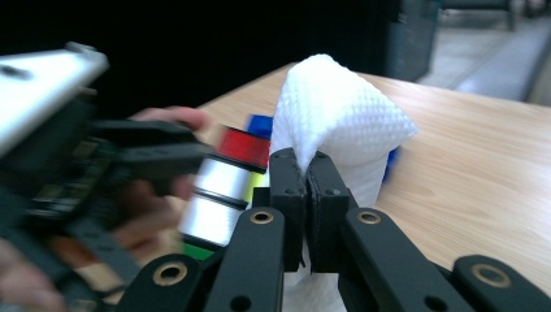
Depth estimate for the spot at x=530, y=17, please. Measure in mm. 2570 millimetres
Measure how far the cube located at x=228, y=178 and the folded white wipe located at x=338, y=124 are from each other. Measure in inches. 1.9 inches
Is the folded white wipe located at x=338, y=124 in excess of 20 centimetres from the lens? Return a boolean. False
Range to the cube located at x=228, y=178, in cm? 11.3 centimetres
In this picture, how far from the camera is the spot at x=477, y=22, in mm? 2673 millimetres
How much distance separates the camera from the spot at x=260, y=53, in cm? 130.2 centimetres
